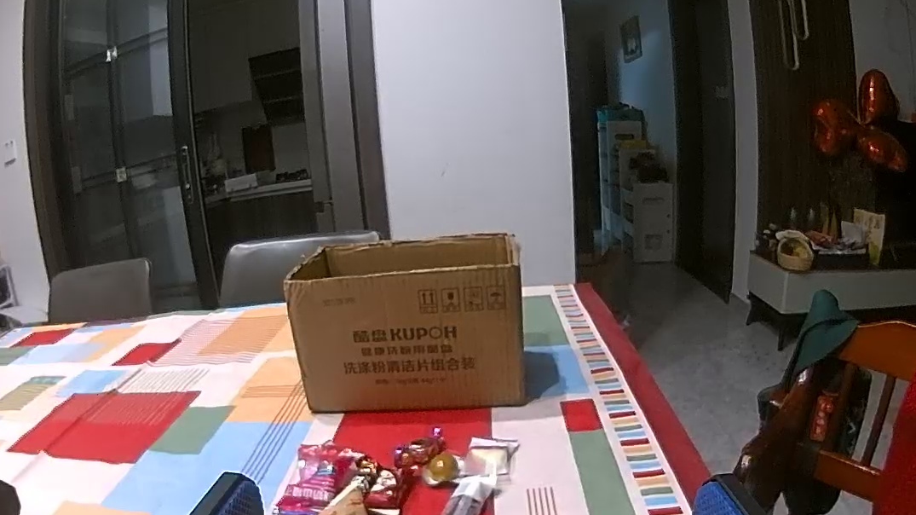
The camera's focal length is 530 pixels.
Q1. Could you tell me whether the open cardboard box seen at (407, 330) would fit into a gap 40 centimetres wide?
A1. Yes

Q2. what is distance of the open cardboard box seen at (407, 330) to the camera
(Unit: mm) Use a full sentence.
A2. Seen from the camera, the open cardboard box seen at (407, 330) lies at a depth of 510 millimetres.

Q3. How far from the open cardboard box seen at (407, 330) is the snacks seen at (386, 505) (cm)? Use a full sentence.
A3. The Euclidean distance from the snacks seen at (386, 505) to the open cardboard box seen at (407, 330) measures 18.2 centimetres.

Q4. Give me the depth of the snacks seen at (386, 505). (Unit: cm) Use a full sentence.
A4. The snacks seen at (386, 505) sits 38.6 centimetres from the camera.

